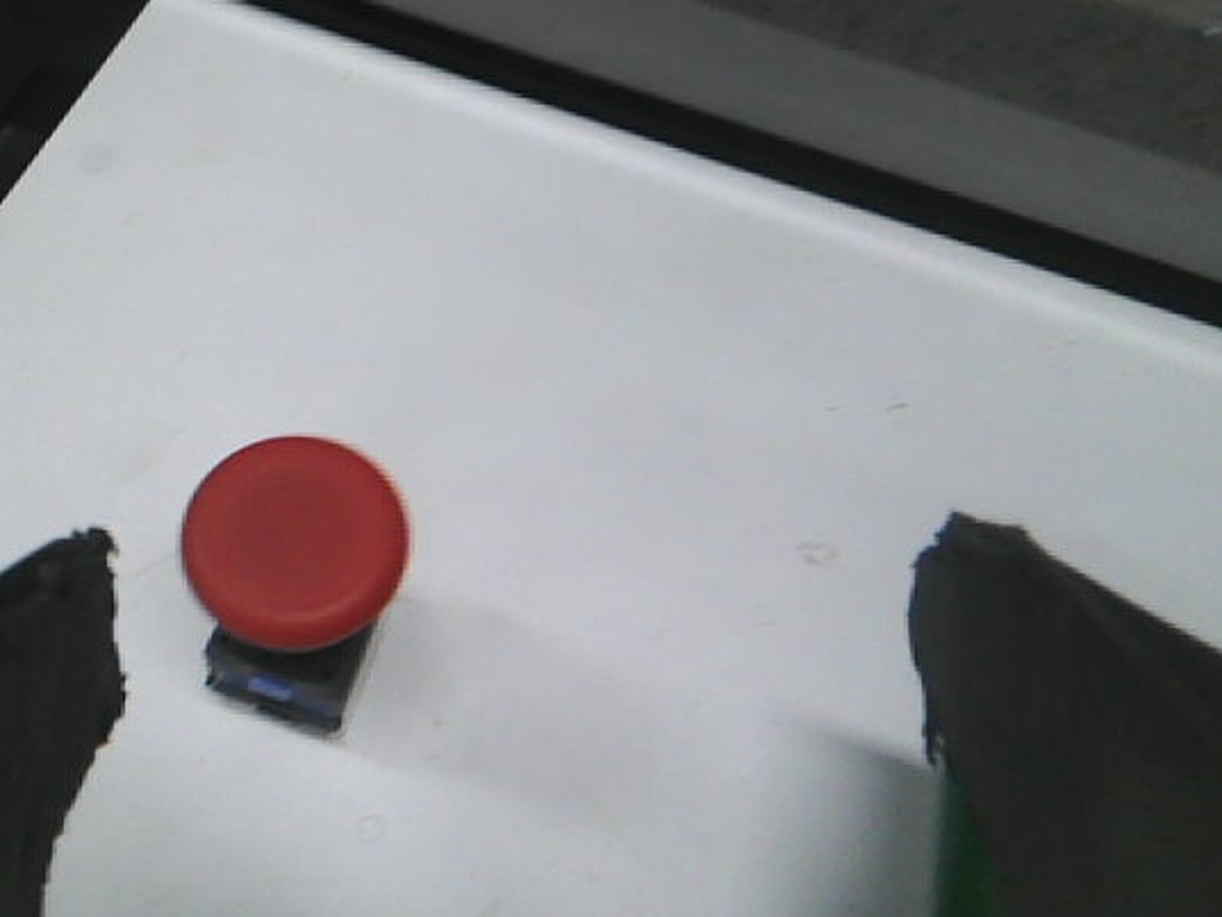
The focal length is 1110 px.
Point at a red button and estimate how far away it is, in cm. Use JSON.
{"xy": [296, 535], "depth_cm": 19.0}
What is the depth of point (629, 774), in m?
0.249
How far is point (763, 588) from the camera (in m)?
0.276
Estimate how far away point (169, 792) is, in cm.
23.5
